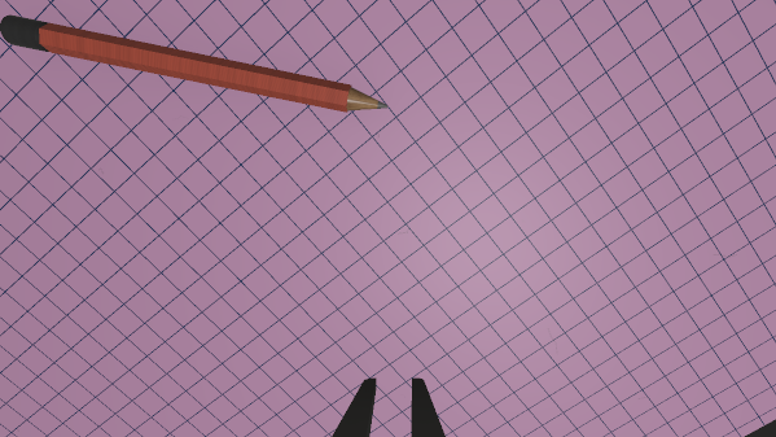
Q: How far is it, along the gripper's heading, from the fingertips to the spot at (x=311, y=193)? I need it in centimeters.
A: 0.5 centimeters along the approach axis.
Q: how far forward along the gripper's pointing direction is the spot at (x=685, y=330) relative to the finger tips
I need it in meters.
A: 0.009 meters from the fingertips.
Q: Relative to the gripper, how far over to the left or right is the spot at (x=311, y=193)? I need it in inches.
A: From here, 1.3 inches left.
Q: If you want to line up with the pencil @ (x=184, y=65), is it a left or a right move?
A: From what I can see, left.
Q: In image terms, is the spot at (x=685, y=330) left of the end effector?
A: no
